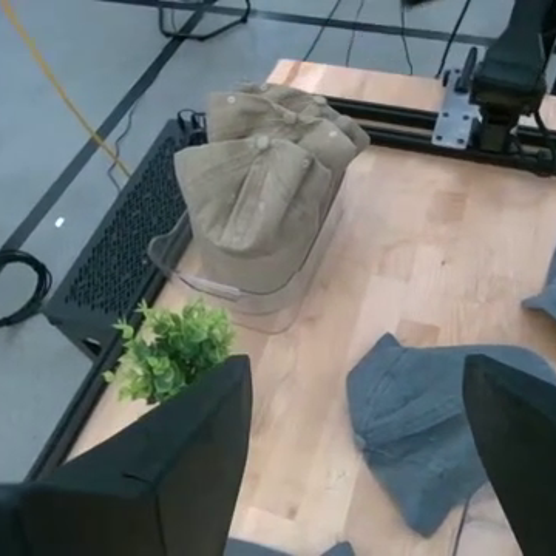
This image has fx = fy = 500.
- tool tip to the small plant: 353 millimetres
